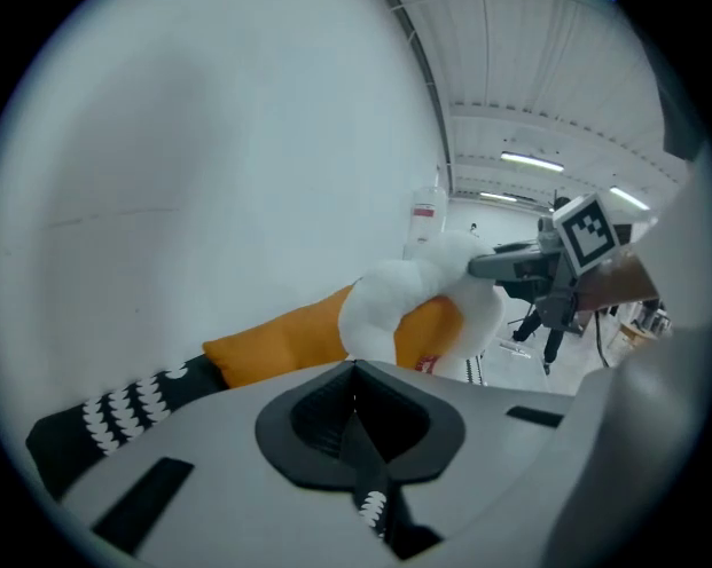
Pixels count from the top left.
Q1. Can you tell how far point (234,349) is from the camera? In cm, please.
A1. 23.9 centimetres

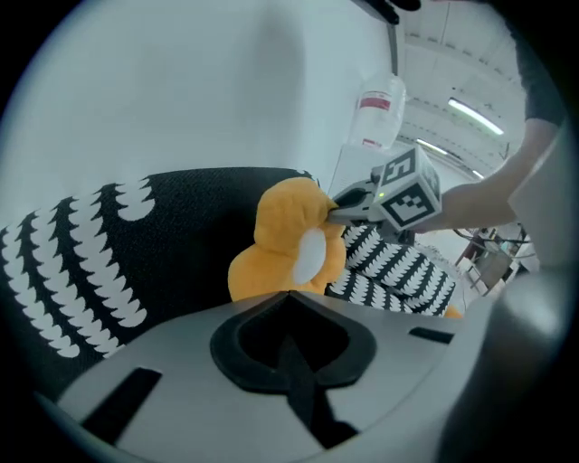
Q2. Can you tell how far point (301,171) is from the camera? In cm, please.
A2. 39.6 centimetres

